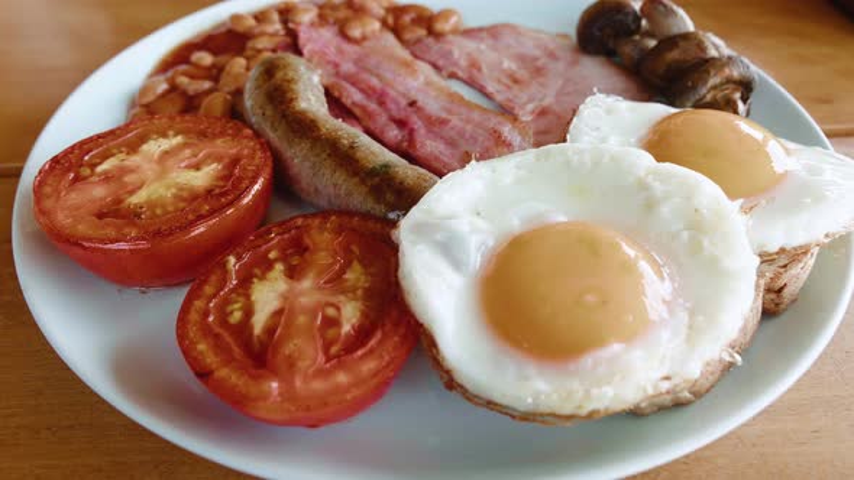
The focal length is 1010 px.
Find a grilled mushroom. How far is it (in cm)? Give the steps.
Location: (715, 86)
Edge pixels: (666, 94), (754, 78)
Apparent size = sqrt((754 - 666)^2 + (94 - 78)^2) = 89 px
Real size ≈ 3.5 cm
Distance = focal length * real size / apparent size = 1010 * 3.5 / 89 = 39.7 cm
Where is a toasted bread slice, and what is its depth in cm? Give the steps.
Location: (639, 408)
Edge pixels: (447, 388), (740, 362)
Apparent size = sqrt((740 - 447)^2 + (388 - 362)^2) = 294 px
Real size ≈ 8.1 cm
Distance = focal length * real size / apparent size = 1010 * 8.1 / 294 = 27.8 cm
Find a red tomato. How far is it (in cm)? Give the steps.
Location: (301, 320)
Edge pixels: (194, 372), (394, 273)
Apparent size = sqrt((394 - 194)^2 + (372 - 273)^2) = 223 px
Real size ≈ 6.4 cm
Distance = focal length * real size / apparent size = 1010 * 6.4 / 223 = 29.0 cm
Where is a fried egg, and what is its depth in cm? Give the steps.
Location: (578, 281)
Edge pixels: (398, 275), (754, 281)
Apparent size = sqrt((754 - 398)^2 + (281 - 275)^2) = 356 px
Real size ≈ 9.7 cm
Distance = focal length * real size / apparent size = 1010 * 9.7 / 356 = 27.5 cm
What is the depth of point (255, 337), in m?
0.287
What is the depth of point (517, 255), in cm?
27.6
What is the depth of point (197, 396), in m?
0.298
